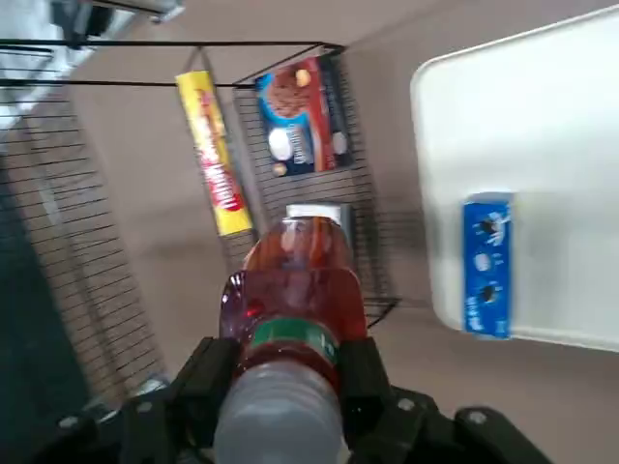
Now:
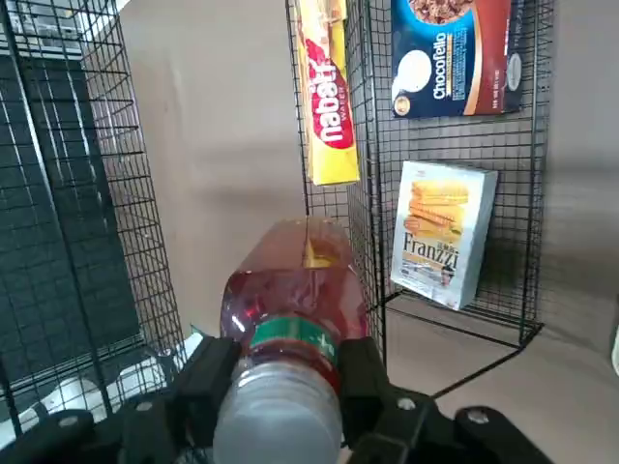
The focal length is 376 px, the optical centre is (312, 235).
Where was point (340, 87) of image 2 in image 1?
[227, 175]
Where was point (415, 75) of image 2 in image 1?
[282, 149]
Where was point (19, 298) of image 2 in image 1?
out of view
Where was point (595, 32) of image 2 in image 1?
[378, 117]
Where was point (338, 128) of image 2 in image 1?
[231, 199]
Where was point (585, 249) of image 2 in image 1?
[407, 245]
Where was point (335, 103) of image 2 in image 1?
[225, 185]
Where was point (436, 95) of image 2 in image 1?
[296, 161]
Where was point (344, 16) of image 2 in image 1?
[222, 134]
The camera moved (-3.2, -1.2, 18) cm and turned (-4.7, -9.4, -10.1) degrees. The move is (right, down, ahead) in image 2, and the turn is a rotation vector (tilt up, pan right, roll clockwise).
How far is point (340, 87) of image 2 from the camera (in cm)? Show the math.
Same point in image 1: (227, 175)
Lens distortion: small
Without the rotation = (227, 175) rotated by (4.7, 9.4, 10.1) degrees = (303, 136)
Parallax in y = 136 - 87 = 49 px
Pixels from centre = 136 - 235 = -99 px
Depth = (focal length * move down - pixels from centre * move ahead) / parallax = (376 * (-1.2) - (-99) * 18) / 49 = (-451.2 - (-1782)) / 49 = 1330.8 / 49 = 27.2 cm
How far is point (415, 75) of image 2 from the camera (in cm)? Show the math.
Same point in image 1: (282, 149)
Lens distortion: small
Without the rotation = (282, 149) rotated by (4.7, 9.4, 10.1) degrees = (362, 117)
Parallax in x = 362 - 415 = -53 px
Pixels from centre = 362 - 312 = 50 px
Depth = (focal length * move right - pixels from centre * move ahead) / parallax = (376 * (-3.2) - 50 * 18) / (-53) = (-1203.2 - 900) / (-53) = -2103.2 / (-53) = 39.7 cm
